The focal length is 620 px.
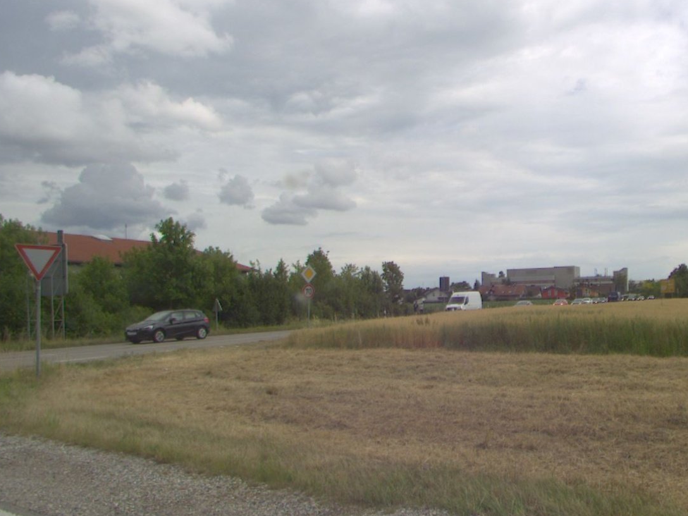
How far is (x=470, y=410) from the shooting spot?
29.7ft

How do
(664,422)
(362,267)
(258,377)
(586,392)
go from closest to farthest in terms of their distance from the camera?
(664,422) → (586,392) → (258,377) → (362,267)

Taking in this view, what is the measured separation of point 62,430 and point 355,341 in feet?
43.4

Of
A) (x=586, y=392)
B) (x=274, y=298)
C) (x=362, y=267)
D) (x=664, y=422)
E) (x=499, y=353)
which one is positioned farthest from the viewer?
(x=362, y=267)

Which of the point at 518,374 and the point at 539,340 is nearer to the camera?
the point at 518,374

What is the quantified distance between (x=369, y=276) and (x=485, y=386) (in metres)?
60.5

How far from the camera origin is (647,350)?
16203mm

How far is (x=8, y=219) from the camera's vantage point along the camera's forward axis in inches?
1822

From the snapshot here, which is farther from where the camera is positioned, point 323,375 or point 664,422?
point 323,375

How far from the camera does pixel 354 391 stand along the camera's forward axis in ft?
36.1

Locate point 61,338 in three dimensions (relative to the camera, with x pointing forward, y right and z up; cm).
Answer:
(3270, -1351, -387)

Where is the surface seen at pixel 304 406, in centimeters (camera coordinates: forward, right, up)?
(962, -58, -219)

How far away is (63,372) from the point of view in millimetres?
14556

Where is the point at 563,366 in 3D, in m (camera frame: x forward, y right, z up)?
(13.65, 5.04, -2.39)

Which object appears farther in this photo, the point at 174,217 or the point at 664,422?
the point at 174,217

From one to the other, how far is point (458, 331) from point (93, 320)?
2881 cm

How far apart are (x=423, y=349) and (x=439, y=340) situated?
1131 millimetres

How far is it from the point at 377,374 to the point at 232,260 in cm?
4287

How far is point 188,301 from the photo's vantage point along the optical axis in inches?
1977

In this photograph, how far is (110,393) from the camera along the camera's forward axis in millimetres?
12209

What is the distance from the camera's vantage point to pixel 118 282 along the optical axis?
150 feet

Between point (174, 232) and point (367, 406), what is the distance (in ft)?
136

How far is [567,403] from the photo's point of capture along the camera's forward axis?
901cm
